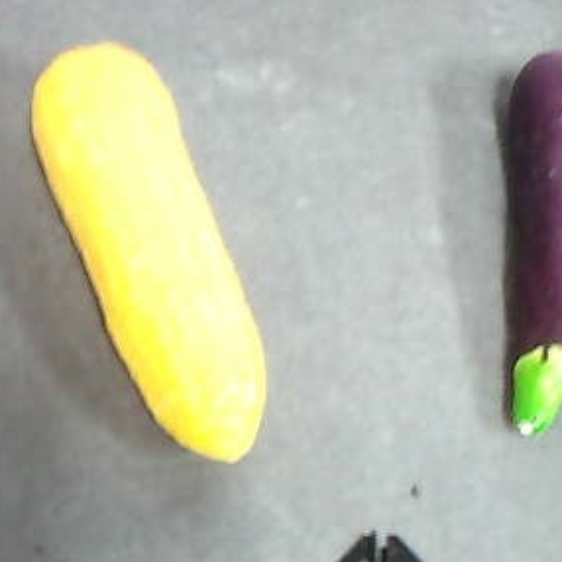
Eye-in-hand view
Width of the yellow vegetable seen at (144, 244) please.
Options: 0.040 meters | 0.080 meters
0.040 meters
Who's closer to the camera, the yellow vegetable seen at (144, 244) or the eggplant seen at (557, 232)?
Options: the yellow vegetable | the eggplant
the yellow vegetable
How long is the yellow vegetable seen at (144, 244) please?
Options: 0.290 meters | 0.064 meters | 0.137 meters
0.137 meters
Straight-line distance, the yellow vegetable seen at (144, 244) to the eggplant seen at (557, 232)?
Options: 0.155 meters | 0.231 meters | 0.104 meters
0.155 meters
